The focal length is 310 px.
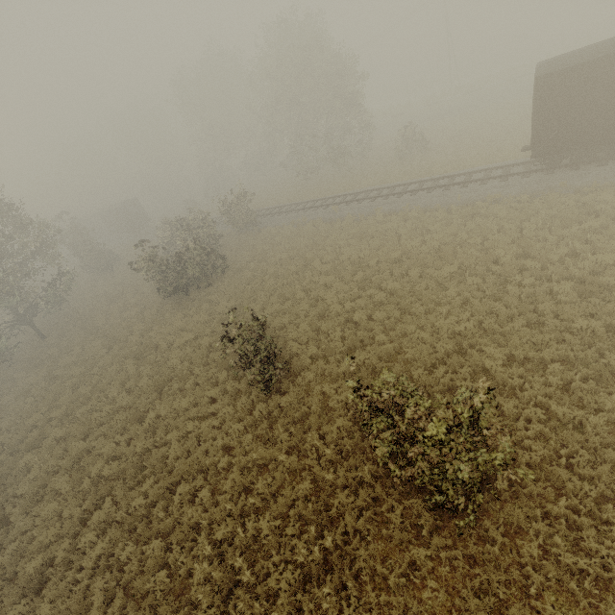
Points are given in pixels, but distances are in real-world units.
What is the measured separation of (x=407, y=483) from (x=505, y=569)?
2275mm

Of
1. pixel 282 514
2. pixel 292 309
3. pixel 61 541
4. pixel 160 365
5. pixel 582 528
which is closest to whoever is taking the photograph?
pixel 582 528

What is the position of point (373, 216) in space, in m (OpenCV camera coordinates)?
(4.51, -6.22, 21.08)

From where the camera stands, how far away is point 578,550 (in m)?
6.00

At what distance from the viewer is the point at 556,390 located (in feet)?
27.7

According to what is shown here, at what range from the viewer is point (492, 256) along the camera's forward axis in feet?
42.9

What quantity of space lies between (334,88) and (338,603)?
34.0m

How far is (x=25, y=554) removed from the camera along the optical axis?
9.73 meters

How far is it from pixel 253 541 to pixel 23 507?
10065 millimetres

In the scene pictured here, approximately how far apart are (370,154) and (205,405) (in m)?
33.4

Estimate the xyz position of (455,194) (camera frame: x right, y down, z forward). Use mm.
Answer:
(9166, -6971, 18984)

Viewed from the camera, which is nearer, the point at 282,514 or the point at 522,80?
the point at 282,514

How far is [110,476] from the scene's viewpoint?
1175 centimetres

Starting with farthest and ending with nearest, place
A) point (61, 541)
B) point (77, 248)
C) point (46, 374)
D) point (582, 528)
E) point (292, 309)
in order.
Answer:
1. point (77, 248)
2. point (46, 374)
3. point (292, 309)
4. point (61, 541)
5. point (582, 528)

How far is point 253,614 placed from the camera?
22.0 ft

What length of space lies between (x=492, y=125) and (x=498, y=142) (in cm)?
646

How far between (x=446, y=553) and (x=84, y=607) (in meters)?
9.23

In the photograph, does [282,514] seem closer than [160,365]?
Yes

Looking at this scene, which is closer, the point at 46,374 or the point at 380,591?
the point at 380,591
